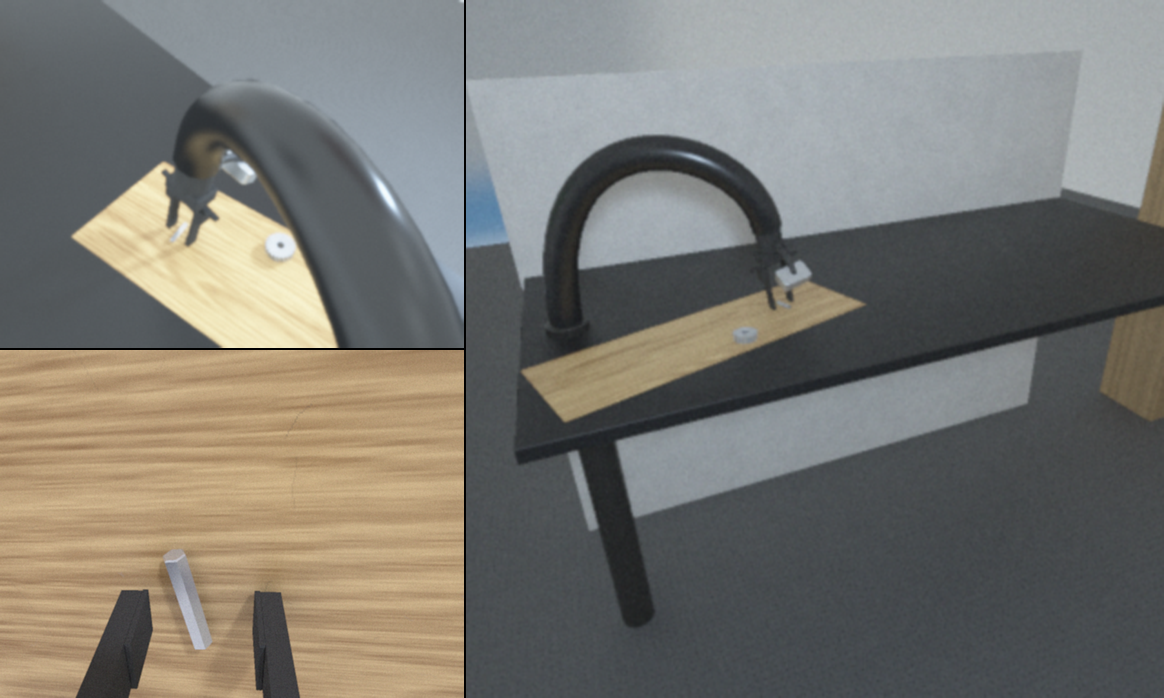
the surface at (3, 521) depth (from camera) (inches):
5.4
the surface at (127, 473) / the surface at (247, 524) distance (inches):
1.7
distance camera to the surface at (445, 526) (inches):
4.3
